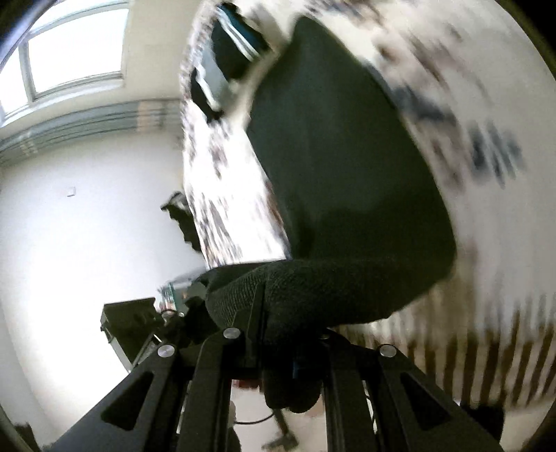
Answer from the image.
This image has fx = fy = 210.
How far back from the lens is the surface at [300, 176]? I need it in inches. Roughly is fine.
Close to 13 inches.
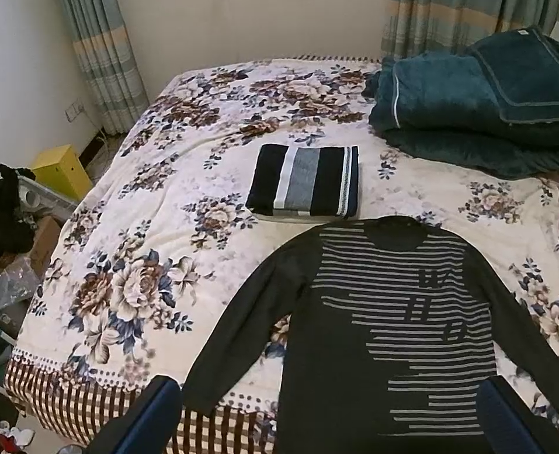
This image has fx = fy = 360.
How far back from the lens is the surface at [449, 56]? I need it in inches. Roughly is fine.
Close to 45 inches.
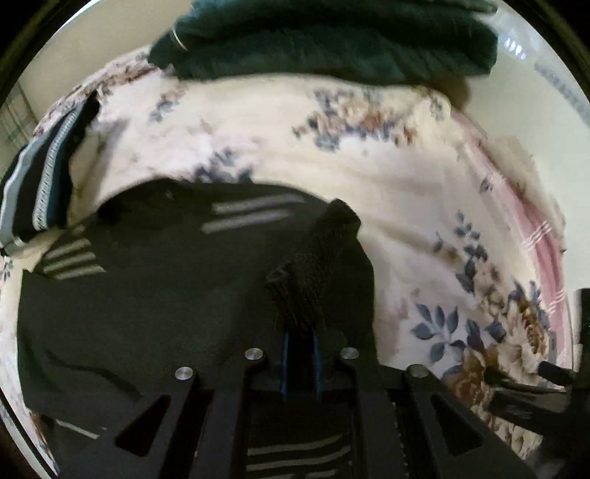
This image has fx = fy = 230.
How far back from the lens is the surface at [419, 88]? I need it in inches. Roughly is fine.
Close to 16 inches.
